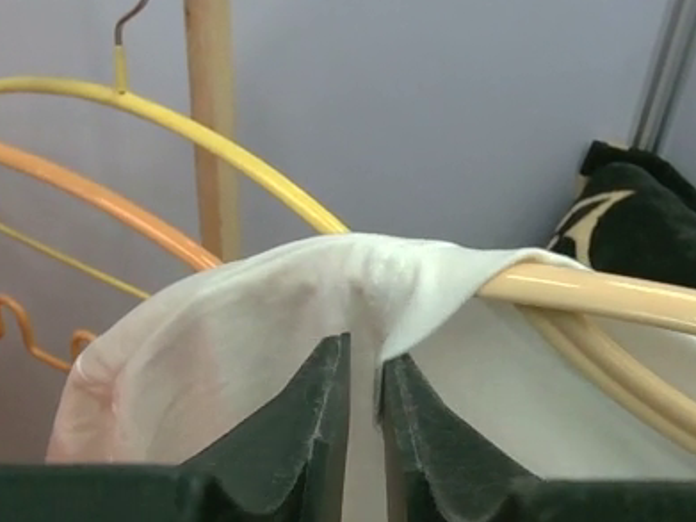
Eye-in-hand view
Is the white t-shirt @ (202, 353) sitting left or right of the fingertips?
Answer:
My answer: left.
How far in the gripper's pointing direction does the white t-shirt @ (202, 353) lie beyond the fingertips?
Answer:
Around 1.4 centimetres forward.
